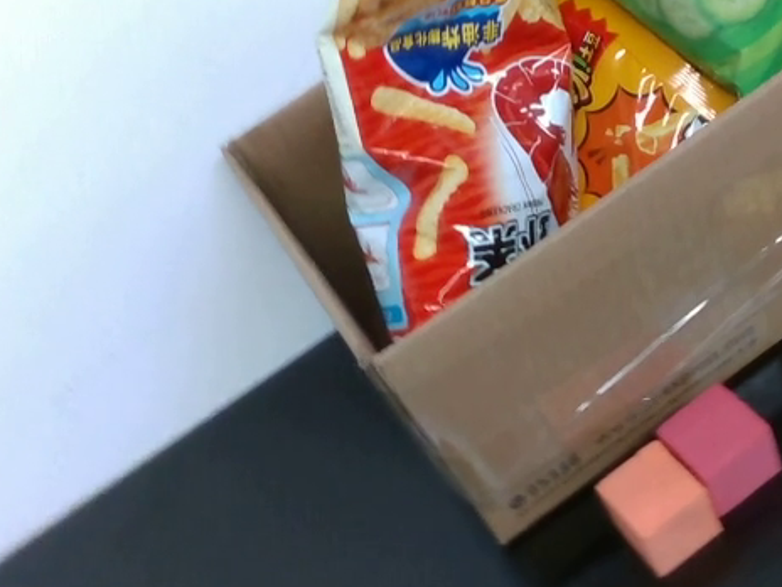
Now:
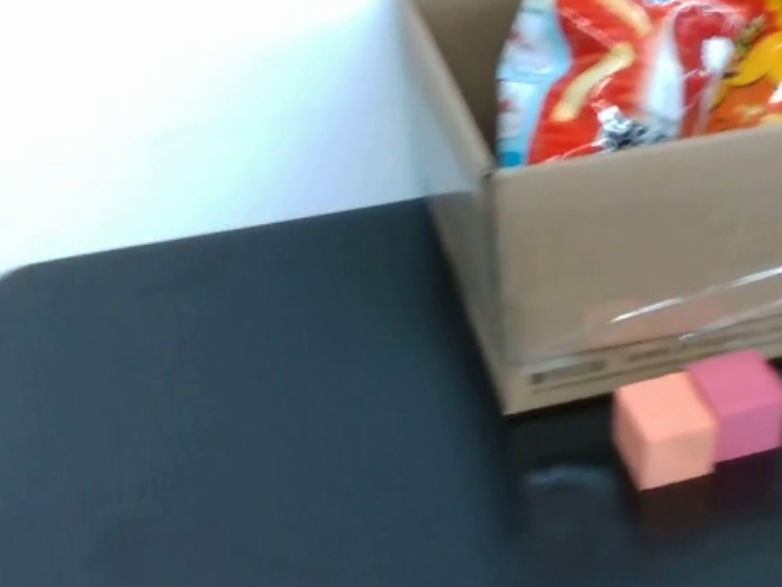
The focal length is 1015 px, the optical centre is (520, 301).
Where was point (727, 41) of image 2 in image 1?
[558, 91]
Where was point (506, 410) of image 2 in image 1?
[501, 541]
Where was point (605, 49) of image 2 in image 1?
[438, 168]
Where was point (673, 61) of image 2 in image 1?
[513, 141]
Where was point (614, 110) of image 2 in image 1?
[473, 225]
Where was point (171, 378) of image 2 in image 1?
out of view
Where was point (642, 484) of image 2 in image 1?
[659, 572]
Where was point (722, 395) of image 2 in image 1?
[700, 456]
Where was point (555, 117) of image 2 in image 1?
[417, 257]
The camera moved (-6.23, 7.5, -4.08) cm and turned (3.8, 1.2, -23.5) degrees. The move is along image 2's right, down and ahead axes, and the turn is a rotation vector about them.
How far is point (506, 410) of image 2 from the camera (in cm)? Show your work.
Same point in image 1: (501, 541)
Lens distortion: small
Without the rotation = (501, 541) rotated by (-3.8, -1.2, 23.5) degrees = (370, 579)
Disparity in y = 579 - 410 = 169 px
Pixels from centre = 579 - 301 = 278 px
Depth = (focal length * move down - pixels from centre * move ahead) / disparity = (1015 * 7.5 - 278 * (-4.08)) / 169 = (7612.5 - (-1134.24)) / 169 = 8746.74 / 169 = 51.8 cm
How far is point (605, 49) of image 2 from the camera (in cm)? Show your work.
Same point in image 1: (438, 168)
Lens distortion: small
Without the rotation = (438, 168) rotated by (-3.8, -1.2, 23.5) degrees = (464, 208)
Disparity in y = 208 - 49 = 159 px
Pixels from centre = 208 - 301 = -93 px
Depth = (focal length * move down - pixels from centre * move ahead) / disparity = (1015 * 7.5 - (-93) * (-4.08)) / 159 = (7612.5 - 379.44) / 159 = 7233.06 / 159 = 45.5 cm
